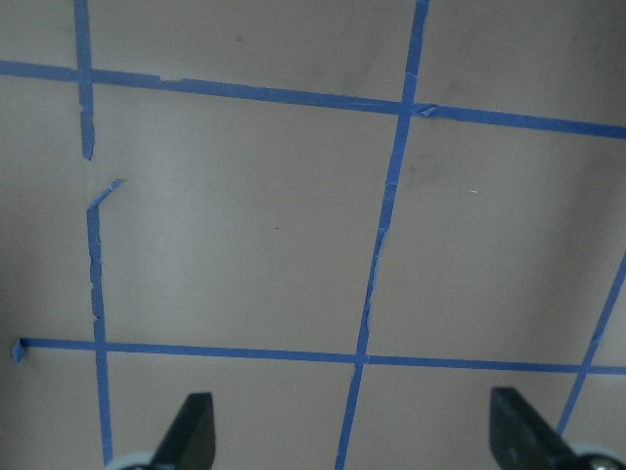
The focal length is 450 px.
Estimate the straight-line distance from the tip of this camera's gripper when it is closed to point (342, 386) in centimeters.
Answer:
31.3

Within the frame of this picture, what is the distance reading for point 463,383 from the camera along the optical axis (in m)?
0.469

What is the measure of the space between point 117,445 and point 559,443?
0.471 metres

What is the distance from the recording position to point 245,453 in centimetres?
48.3

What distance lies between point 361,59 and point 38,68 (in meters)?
0.238

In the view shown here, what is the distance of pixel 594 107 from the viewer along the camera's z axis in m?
0.371

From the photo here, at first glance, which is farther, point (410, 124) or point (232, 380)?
point (232, 380)

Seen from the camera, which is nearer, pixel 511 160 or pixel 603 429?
pixel 511 160

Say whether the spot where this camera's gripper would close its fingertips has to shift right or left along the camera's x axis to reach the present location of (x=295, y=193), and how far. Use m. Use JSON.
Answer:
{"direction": "left", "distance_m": 0.028}

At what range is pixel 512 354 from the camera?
1.509 feet

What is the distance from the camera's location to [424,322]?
0.438 meters

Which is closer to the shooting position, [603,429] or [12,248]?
[12,248]

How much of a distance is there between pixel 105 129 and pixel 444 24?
0.270 metres

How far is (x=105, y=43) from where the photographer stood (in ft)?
1.075

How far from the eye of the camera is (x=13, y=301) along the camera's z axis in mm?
398

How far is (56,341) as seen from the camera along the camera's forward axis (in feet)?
1.362

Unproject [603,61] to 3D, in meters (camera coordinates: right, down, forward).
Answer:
(0.229, -0.139, 0.358)

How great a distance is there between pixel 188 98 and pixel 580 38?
306 millimetres

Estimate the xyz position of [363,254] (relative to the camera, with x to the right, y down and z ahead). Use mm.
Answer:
(44, 16, 406)

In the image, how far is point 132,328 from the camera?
41.7 cm

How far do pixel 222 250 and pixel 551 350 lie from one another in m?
0.343

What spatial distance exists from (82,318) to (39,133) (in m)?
0.165

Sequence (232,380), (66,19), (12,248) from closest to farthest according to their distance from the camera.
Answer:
(66,19) < (12,248) < (232,380)

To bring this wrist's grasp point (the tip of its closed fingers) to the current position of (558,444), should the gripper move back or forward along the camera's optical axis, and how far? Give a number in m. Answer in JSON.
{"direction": "back", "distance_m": 0.050}

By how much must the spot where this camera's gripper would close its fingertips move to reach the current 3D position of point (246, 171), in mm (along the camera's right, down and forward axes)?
(-67, -111, 210)

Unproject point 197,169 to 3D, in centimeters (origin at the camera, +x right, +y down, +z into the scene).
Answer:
(-9.5, -5.4, 36.7)

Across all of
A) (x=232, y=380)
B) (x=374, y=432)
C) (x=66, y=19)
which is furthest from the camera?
(x=374, y=432)
